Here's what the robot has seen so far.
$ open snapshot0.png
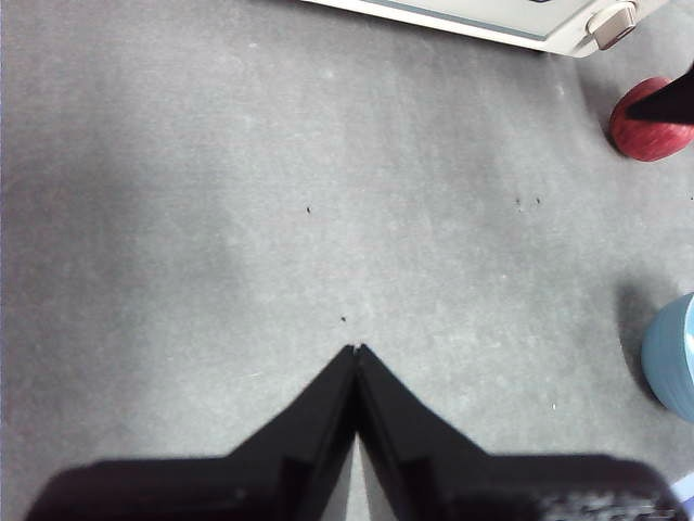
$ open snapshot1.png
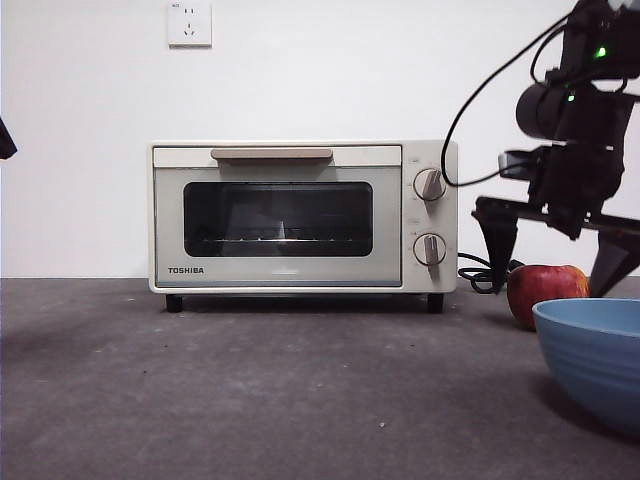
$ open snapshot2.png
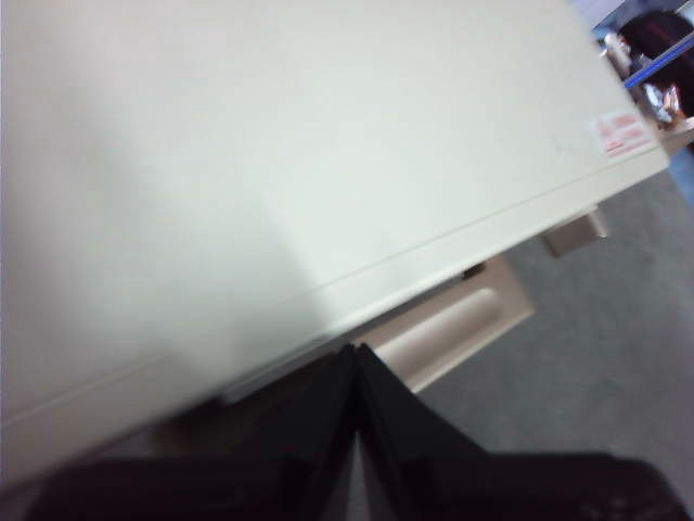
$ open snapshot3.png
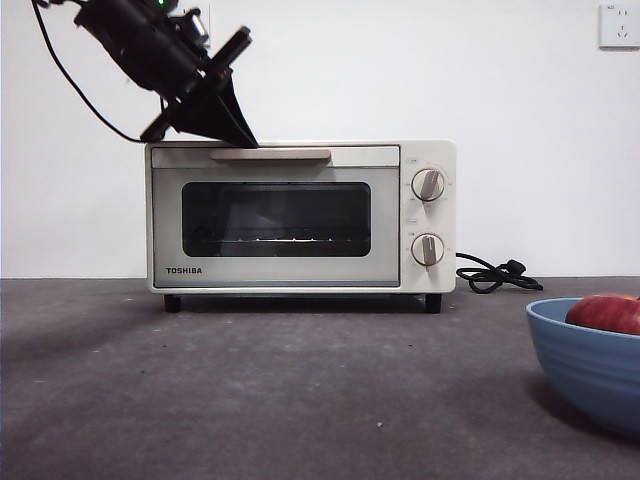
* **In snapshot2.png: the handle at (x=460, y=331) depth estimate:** 6.7 in
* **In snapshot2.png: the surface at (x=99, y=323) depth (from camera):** 4.3 in
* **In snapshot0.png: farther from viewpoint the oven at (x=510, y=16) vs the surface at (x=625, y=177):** the surface at (x=625, y=177)
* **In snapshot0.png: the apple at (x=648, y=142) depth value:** 18.5 in
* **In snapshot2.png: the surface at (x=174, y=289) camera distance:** 4.6 in
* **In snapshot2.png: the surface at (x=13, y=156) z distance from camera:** 4.4 in
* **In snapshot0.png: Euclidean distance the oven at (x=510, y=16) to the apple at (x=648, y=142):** 7.8 in
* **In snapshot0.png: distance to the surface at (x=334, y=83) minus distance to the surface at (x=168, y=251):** 3.2 in
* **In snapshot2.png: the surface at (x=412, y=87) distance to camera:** 7.0 in
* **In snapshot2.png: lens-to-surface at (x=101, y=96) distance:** 5.0 in
